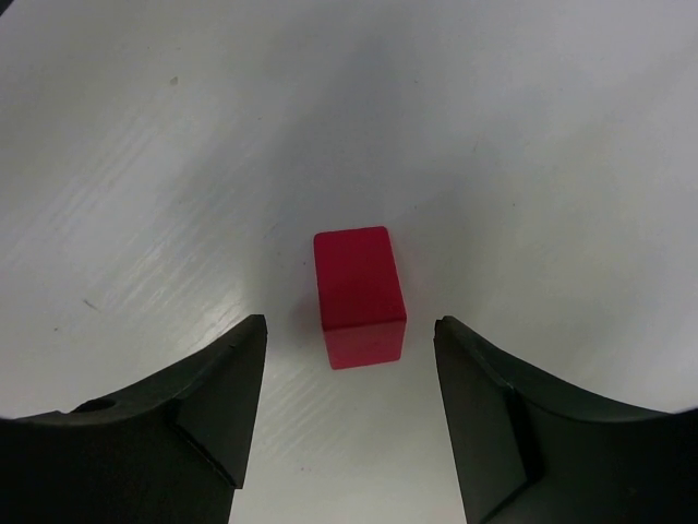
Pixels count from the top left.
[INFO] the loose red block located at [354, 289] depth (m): 0.154
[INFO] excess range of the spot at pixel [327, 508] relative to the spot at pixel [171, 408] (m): 0.117
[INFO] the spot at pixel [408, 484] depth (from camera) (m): 0.194
